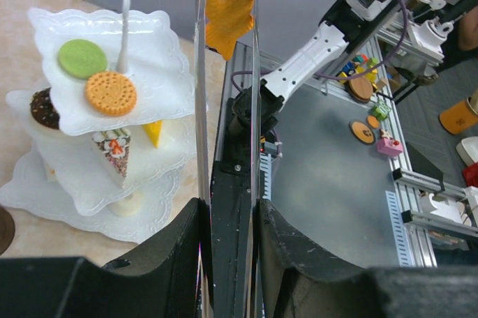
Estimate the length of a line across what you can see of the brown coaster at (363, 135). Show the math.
Real span ≈ 8.5 cm
Edge pixels: (352, 122), (373, 143)
Span in pixels = √((373 − 352)² + (143 − 122)²) = 30 px
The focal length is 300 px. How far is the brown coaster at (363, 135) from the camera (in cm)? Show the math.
Depth = focal length × real span / span in pixels = 300 × 8.5 / 30 = 85.0 cm
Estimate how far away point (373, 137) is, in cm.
86.9
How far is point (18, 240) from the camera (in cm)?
43.0
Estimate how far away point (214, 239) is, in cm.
54.6
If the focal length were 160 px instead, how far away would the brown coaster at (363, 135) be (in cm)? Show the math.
Depth = focal length × real span / span in pixels = 160 × 8.5 / 30 = 45.3 cm
